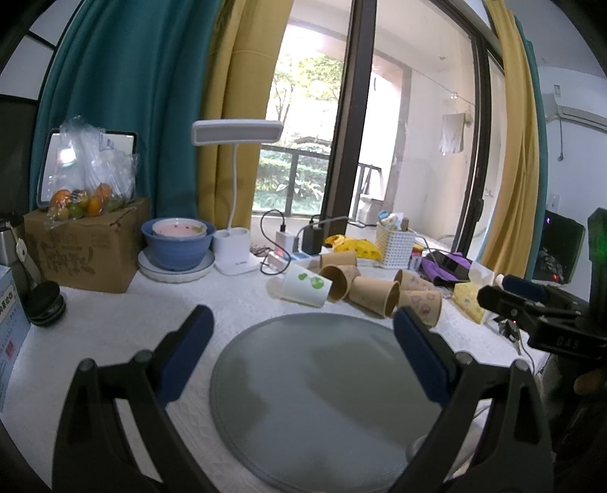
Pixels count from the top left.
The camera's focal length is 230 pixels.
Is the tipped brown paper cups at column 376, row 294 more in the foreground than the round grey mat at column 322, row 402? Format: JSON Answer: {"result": false}
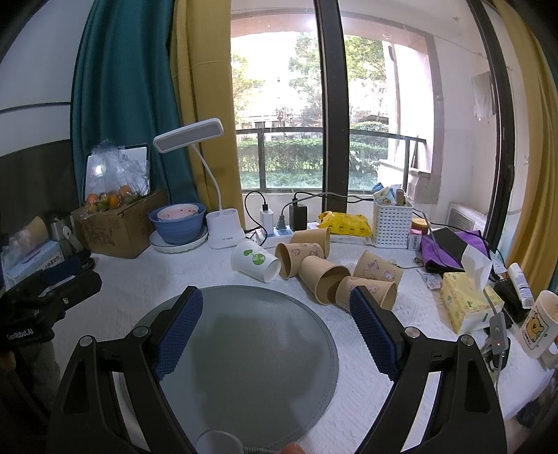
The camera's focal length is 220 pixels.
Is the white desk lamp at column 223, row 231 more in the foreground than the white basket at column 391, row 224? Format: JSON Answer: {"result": false}
